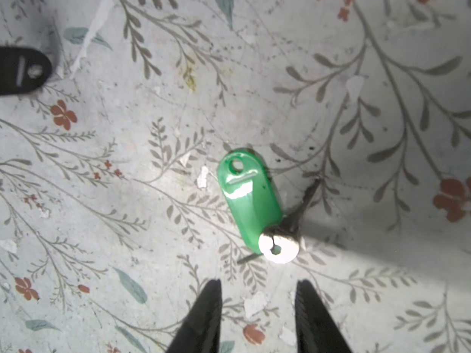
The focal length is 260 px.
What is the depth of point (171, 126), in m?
0.116
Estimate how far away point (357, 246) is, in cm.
11.1
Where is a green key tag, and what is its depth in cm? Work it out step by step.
Position in the image: (245, 185)
Edge pixels: (231, 152), (264, 229)
Apparent span = √((264 - 231)² + (229 - 152)²) = 84 px
Real span ≈ 3.6 cm
Depth = focal length × real span / apparent span = 260 × 3.6 / 84 = 11.1 cm
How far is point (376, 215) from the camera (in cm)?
10.6
